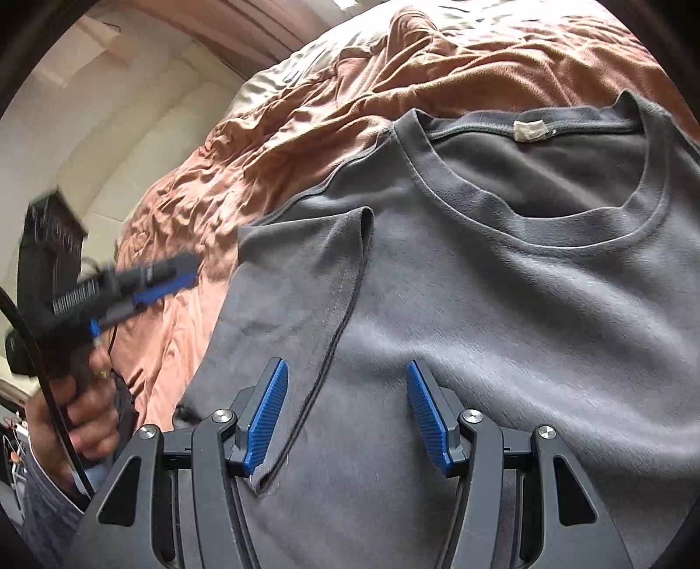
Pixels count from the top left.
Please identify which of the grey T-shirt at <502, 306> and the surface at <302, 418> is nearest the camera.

the grey T-shirt at <502, 306>

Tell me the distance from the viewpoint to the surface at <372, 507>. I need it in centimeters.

9.8 cm

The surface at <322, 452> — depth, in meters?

0.122 m

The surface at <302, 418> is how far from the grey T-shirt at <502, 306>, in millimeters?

113 mm

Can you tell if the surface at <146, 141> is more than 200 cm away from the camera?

nope

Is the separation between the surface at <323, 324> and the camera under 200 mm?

yep

